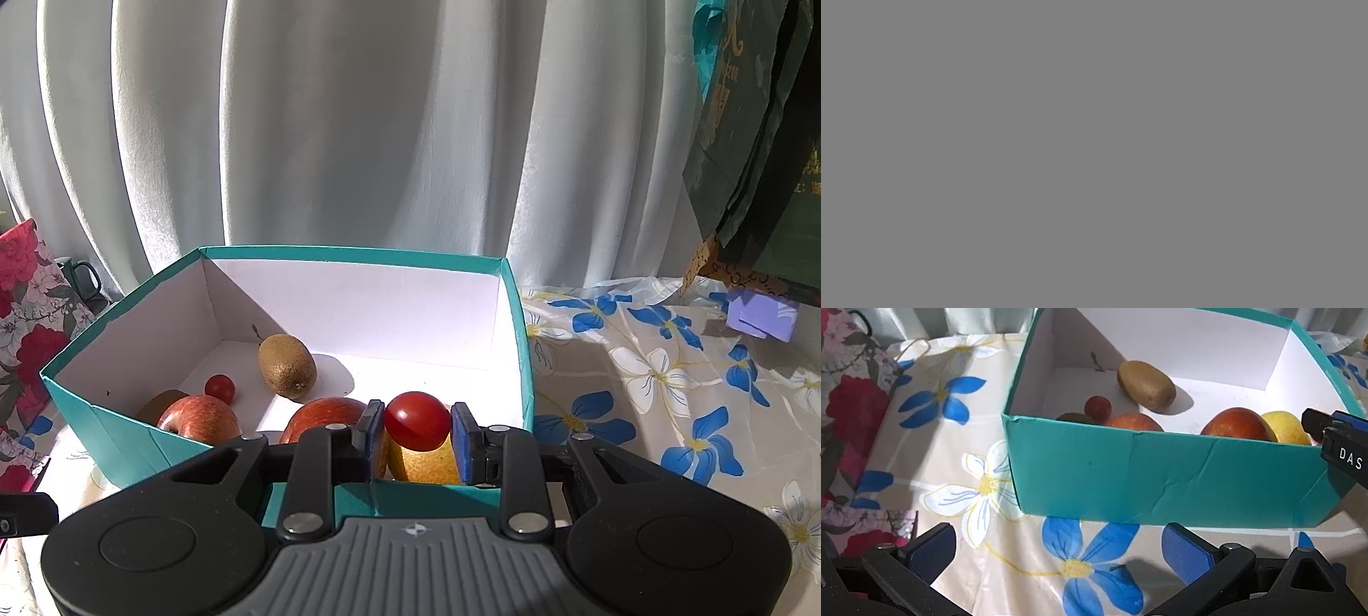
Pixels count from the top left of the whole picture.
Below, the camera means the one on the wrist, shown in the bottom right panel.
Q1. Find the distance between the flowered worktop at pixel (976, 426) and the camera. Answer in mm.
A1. The flowered worktop at pixel (976, 426) sits about 342mm away.

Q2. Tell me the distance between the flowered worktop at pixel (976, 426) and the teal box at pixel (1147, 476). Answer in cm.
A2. 19.5cm or so.

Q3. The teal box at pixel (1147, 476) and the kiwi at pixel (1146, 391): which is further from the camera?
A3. Looks like the kiwi.

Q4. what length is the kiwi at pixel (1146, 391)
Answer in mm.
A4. I make the kiwi at pixel (1146, 391) about 69mm.

